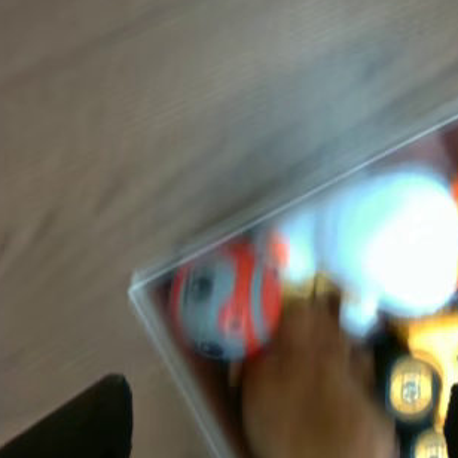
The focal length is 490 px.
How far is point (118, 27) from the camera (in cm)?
30.9
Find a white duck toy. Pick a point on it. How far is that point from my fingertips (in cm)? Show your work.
Where the fingertips would meet: pixel (287, 398), depth ≈ 9.5 cm
White duck toy: pixel (376, 234), depth ≈ 25.6 cm
Forward = object depth - fingertip depth = 25.6 - 9.5 = 16.1 cm
Right of the fingertips ≈ 4.5 cm
Down from the fingertips ≈ -3.0 cm
Distance = sqrt(forward^2 + right^2 + down^2) = sqrt(16.1^2 + 4.5^2 + (-3.0)^2) = 17.0 cm
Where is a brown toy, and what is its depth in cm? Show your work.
Position in the image: (317, 426)
Edges: (243, 397), (372, 397)
Span in pixels = 372 - 243 = 129 px
Real span ≈ 6.8 cm
Depth = focal length * real span / span in pixels = 490 * 6.8 / 129 = 25.8 cm
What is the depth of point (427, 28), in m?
0.305
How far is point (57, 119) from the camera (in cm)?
31.3
